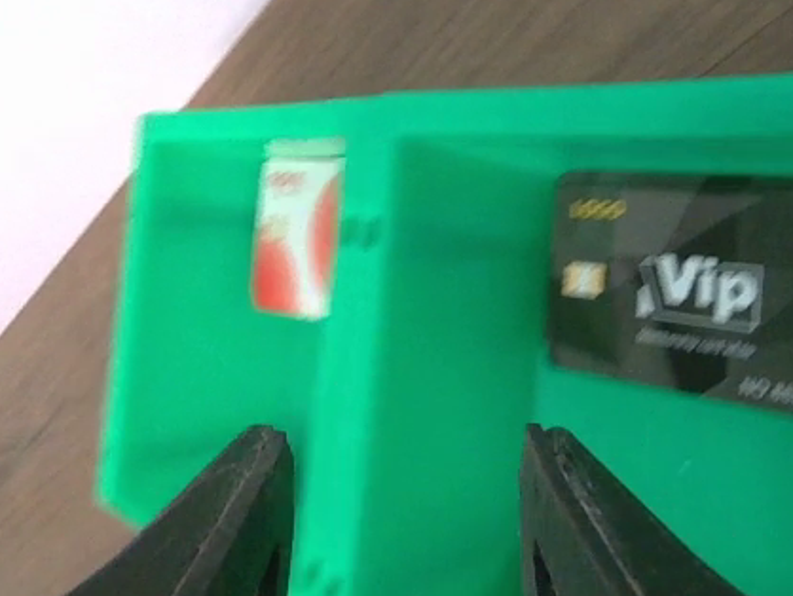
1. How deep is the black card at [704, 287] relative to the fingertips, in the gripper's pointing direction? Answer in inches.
3.7 inches in the pointing direction.
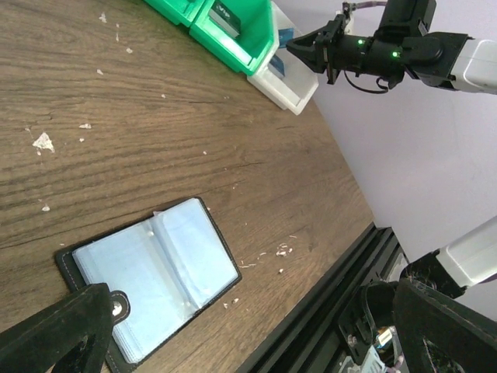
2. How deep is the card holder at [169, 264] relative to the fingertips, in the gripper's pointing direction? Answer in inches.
5.8 inches in the pointing direction.
